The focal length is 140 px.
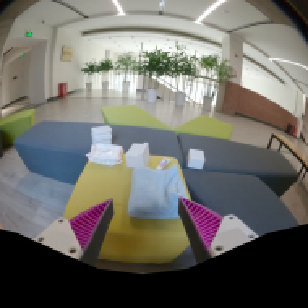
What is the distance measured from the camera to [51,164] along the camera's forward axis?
813 mm

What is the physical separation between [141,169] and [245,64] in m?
6.92

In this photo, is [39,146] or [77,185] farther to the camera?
[39,146]

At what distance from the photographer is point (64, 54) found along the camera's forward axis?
3512 millimetres

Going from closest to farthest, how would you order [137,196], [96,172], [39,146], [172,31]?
[137,196] → [96,172] → [39,146] → [172,31]

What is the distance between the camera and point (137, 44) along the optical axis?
5.54 meters

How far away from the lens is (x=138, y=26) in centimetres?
408.0

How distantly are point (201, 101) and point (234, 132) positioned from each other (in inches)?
102.97

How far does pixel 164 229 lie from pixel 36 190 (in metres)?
1.06

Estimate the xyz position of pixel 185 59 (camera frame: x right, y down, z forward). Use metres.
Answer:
(0.976, -2.707, 3.358)

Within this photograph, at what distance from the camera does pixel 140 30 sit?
4.17m

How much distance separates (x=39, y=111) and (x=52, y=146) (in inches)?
139.70

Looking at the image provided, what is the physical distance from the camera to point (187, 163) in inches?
29.27

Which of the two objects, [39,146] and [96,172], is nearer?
[96,172]

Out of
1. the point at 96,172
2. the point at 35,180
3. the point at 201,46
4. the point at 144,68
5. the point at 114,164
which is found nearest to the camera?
the point at 96,172

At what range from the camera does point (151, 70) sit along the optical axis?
3645 mm

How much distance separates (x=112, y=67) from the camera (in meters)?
5.35

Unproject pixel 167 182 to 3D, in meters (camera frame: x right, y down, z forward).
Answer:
(0.050, 0.100, 0.496)

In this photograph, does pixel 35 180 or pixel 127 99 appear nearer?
pixel 35 180

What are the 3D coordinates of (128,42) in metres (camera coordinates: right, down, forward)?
(-1.147, -5.546, 5.402)

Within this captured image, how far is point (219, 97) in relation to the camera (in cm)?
421.7

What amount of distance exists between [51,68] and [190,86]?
5.07 m

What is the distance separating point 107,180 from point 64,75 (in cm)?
578.6
